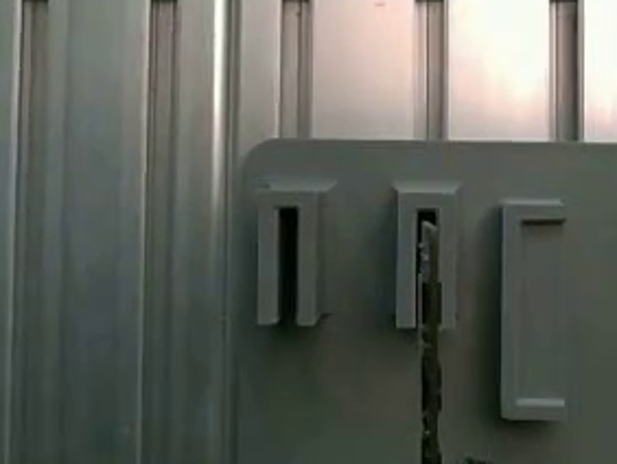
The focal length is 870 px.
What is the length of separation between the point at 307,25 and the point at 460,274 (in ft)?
0.284

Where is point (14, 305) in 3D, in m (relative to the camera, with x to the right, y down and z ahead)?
(-0.087, 0.021, 0.266)

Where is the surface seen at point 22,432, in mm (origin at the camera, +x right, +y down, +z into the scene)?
(-84, 58, 268)

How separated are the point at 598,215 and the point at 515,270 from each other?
31 millimetres

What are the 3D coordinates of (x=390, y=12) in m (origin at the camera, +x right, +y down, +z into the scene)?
(0.024, -0.065, 0.251)

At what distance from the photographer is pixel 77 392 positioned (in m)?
0.265

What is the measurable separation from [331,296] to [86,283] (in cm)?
7.3

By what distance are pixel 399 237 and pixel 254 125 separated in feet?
0.182

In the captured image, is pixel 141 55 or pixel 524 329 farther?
pixel 141 55

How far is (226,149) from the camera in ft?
0.848

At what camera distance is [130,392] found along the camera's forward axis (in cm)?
26.3

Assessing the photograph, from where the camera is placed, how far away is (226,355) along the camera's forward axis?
25.9cm

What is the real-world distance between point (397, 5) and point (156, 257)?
0.103 metres

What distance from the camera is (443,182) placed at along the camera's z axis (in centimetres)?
24.5

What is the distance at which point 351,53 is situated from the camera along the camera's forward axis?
0.829ft

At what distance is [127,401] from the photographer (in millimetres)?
264

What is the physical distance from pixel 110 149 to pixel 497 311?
12.3 cm

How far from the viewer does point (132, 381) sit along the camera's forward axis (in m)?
0.263

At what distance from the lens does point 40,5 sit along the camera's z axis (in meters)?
0.268

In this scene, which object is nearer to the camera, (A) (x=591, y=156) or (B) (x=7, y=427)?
(A) (x=591, y=156)
